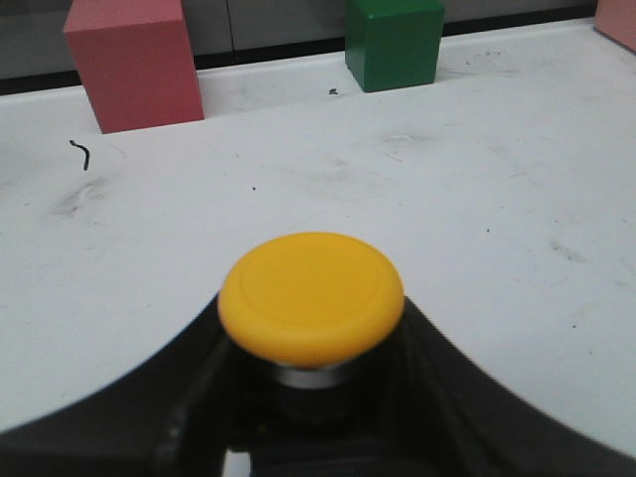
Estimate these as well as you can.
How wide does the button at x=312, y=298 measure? 38 millimetres or so.
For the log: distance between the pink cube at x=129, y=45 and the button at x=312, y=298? About 215 millimetres apart.
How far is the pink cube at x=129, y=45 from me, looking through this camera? Approximately 257 millimetres.
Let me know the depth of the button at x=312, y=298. It's 97 millimetres away.
